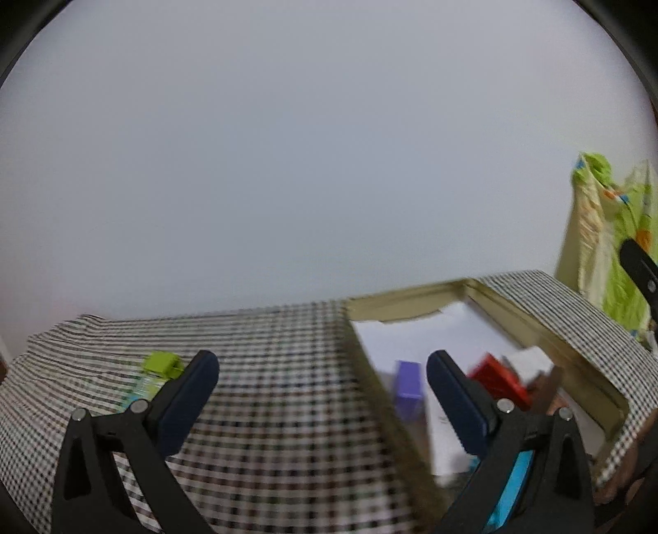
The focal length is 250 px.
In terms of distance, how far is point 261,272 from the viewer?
0.36 meters

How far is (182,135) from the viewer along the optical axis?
0.897ft

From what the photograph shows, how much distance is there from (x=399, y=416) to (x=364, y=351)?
66 mm

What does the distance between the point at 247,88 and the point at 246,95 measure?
1.0 cm

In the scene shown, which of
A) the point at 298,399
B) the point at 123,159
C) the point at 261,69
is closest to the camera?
the point at 298,399

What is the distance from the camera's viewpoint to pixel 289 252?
14.07 inches

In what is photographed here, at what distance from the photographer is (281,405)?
0.674 feet

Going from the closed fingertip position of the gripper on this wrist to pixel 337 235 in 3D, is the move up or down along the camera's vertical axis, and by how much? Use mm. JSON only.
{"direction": "up", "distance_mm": 97}

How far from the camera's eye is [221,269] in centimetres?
35.8

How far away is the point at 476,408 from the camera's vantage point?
0.06m

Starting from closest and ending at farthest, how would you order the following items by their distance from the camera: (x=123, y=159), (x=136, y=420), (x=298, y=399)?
(x=136, y=420) → (x=298, y=399) → (x=123, y=159)

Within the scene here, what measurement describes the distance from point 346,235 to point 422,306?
0.14m

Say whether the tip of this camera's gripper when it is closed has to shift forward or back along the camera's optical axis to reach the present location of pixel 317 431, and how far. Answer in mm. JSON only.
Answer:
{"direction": "forward", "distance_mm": 48}

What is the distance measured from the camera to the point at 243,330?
1.041ft

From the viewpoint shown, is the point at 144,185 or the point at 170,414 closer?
the point at 170,414

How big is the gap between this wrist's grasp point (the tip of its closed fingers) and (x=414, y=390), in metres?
0.08

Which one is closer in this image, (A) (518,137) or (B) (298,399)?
(B) (298,399)

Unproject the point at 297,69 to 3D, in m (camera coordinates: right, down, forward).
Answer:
(-0.033, -0.279, 0.248)

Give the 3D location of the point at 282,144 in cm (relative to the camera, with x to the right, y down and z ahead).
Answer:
(-5.2, -17.7, 29.6)

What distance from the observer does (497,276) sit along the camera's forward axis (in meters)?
0.41

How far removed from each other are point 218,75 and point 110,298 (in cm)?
42.4

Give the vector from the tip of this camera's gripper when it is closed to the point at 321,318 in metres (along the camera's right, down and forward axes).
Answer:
(-0.001, 0.018, 0.202)

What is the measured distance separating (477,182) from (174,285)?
20.43 inches

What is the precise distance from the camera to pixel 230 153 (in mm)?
294

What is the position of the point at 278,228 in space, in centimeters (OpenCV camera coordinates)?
(-6.1, -7.0, 34.3)

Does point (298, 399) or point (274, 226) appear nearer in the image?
point (298, 399)

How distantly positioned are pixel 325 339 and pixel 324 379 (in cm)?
6.5
